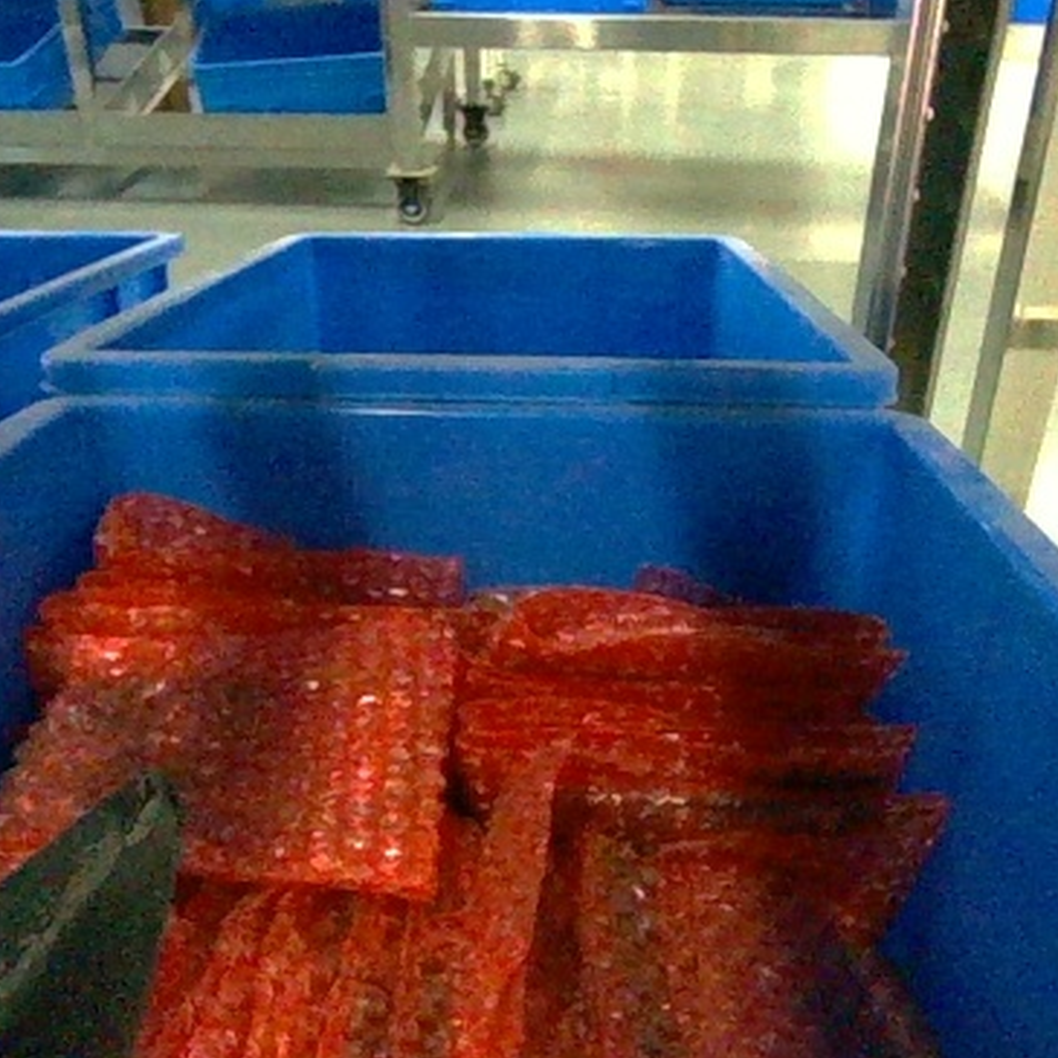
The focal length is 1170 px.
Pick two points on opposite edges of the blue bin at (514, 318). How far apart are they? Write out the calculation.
Physical span ≈ 35.0 cm
Edges: (135, 312), (845, 324)
Apparent span = √((845 - 135)² + (324 - 312)²) = 710 px
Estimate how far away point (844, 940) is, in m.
0.34
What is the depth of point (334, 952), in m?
0.29
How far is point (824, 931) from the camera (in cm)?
34.4
